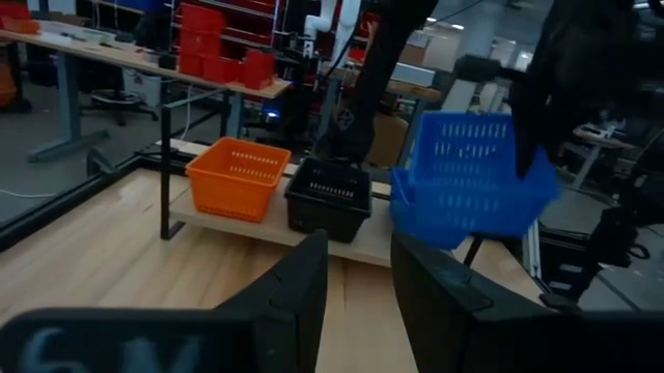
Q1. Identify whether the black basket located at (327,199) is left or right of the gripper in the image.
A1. Left.

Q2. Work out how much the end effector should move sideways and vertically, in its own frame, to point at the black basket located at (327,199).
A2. Left: 20 millimeters, then down: 104 millimeters.

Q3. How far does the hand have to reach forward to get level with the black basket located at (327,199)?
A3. About 304 millimeters.

